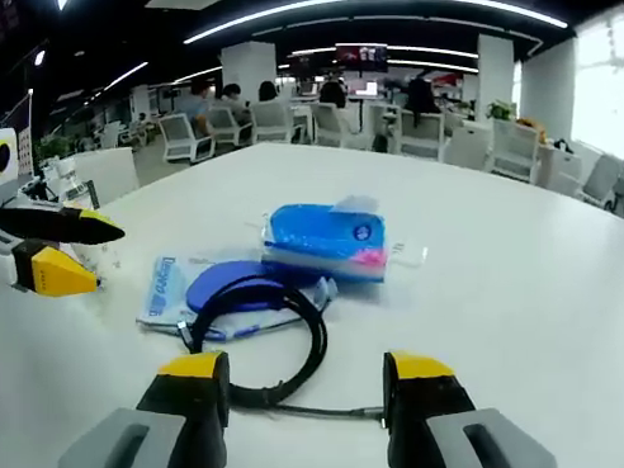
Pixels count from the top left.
farther from viewpoint pixel (400, 338) vs pixel (496, 57) - pixel (496, 57)
larger camera distance pixel (289, 117) or pixel (469, 246) - pixel (289, 117)
camera-to-pixel (263, 307) distance - 264 mm
